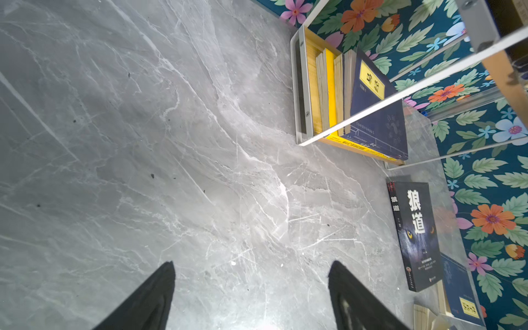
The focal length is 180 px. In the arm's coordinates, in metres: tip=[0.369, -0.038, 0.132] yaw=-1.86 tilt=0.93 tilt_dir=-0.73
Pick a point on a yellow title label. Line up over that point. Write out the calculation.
Yellow title label: at (371, 80)
Going straight down, the gripper lands at: (194, 256)
Error right in the picture ≈ 0.246 m
Error up in the picture ≈ 0.250 m
Picture right, in the arm's axes = (cos(yaw), sin(yaw)) = (cos(-1.86), sin(-1.86)) = (-0.285, -0.958)
Picture up, in the arm's axes = (-sin(yaw), cos(yaw)) = (0.958, -0.285)
Move = error right * picture right + error up * picture up = 0.246 * (-0.285, -0.958) + 0.250 * (0.958, -0.285) = (0.169, -0.307) m
New position = tip + move = (0.369, -0.038) + (0.169, -0.307) = (0.538, -0.345) m
Distance to move = sqrt(0.169^2 + (-0.307)^2) = 0.350 m
Lined up already (within 0.02 m)? 0.350 >= 0.02, so no
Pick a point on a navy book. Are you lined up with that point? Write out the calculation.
Navy book: at (378, 131)
Going straight down, the gripper lands at: (194, 256)
Error right in the picture ≈ 0.271 m
Error up in the picture ≈ 0.174 m
Picture right, in the arm's axes = (cos(yaw), sin(yaw)) = (cos(-1.86), sin(-1.86)) = (-0.285, -0.958)
Picture up, in the arm's axes = (-sin(yaw), cos(yaw)) = (0.958, -0.285)
Move = error right * picture right + error up * picture up = 0.271 * (-0.285, -0.958) + 0.174 * (0.958, -0.285) = (0.089, -0.309) m
New position = tip + move = (0.369, -0.038) + (0.089, -0.309) = (0.458, -0.347) m
Distance to move = sqrt(0.089^2 + (-0.309)^2) = 0.322 m
Lined up (within 0.02 m)? 0.322 >= 0.02, so no
